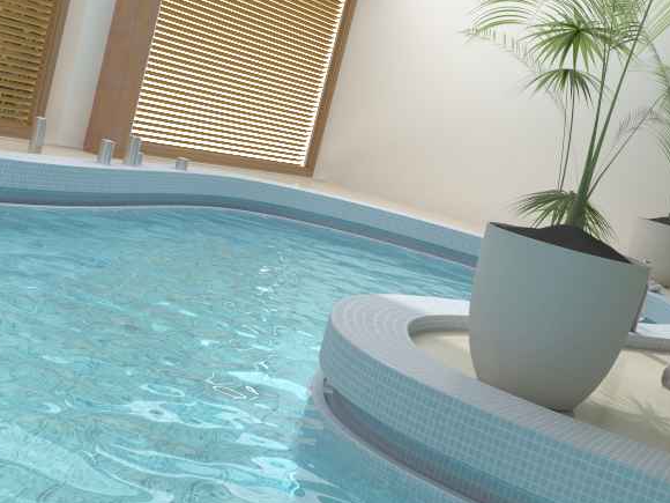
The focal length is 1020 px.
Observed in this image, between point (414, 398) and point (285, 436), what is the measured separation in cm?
49

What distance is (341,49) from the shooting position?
14002mm

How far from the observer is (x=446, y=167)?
1339 centimetres

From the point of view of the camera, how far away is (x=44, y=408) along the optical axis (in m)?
3.37

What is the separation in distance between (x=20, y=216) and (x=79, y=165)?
3.24 ft

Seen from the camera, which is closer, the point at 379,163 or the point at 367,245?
the point at 367,245

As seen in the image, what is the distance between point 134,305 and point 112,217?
280 centimetres

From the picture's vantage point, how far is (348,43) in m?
14.1

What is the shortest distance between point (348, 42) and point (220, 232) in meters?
6.28

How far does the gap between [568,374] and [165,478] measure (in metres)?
1.72

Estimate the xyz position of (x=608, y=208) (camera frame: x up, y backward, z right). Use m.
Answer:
(0.51, -12.44, 3.21)

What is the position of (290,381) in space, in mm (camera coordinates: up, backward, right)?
(-571, -4546, -199)

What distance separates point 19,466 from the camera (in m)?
2.87

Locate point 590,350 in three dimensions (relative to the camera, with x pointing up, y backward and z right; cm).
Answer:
(-38, -403, 97)

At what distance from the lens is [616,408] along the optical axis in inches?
178

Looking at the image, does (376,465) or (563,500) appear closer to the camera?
(563,500)

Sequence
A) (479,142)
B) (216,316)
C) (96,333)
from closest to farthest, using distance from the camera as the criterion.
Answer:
1. (96,333)
2. (216,316)
3. (479,142)

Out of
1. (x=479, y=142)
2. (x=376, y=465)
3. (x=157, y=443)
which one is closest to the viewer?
(x=157, y=443)

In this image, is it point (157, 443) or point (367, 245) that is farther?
point (367, 245)

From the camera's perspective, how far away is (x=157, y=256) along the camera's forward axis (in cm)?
670

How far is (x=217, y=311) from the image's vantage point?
5.54 m

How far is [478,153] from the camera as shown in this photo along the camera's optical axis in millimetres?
13185

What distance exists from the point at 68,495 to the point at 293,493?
773 millimetres
